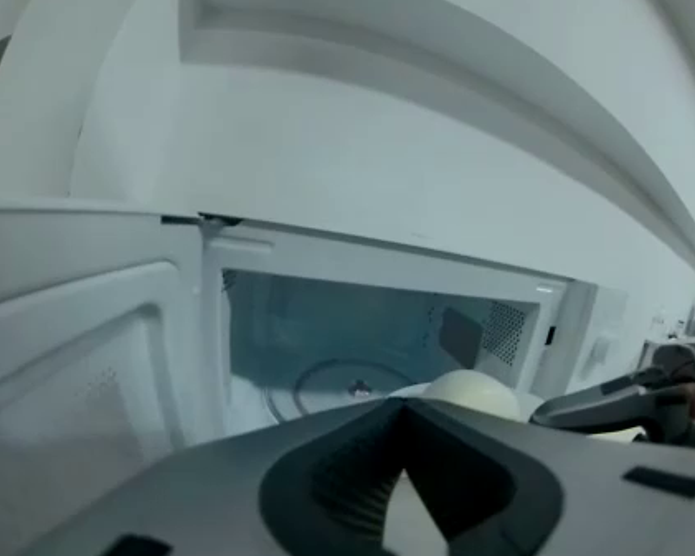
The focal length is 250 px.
[request] Is point [212, 155] nearer to the camera than point [487, 205], or the other way round?
[reply] Point [212, 155]
[request] Checking: how far is point [357, 111] from my camera right now?
[reply] 45.2 centimetres
[request] From this vantage point, how far off is point [510, 150]?
[reply] 49.4 centimetres
[request] Pick the farther one: point [365, 225] or point [309, 444].
[reply] Point [365, 225]
[request] Point [548, 96] — depth?
[reply] 41.3 centimetres
[request] distance point [309, 444] and point [510, 150]
[reply] 69.9 centimetres
[request] Checking: how far is point [487, 205] from point [357, 111]?
[reply] 36.2 centimetres
